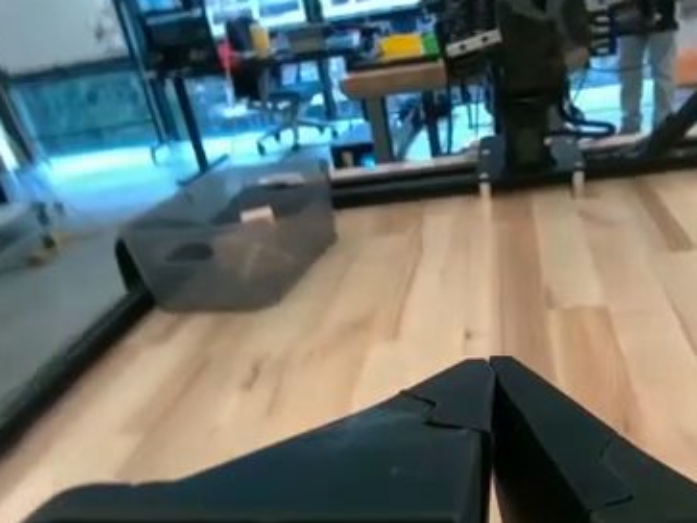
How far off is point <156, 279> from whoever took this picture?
Somewhere near 581 millimeters.
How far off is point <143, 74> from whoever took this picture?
Somewhere near 4520 millimeters.
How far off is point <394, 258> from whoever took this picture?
Somewhere near 607 millimeters.
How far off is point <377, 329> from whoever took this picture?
Somewhere near 484 millimeters.
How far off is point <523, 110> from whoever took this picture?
Somewhere near 687 millimeters.
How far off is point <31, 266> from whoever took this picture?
Somewhere near 3742 millimeters.
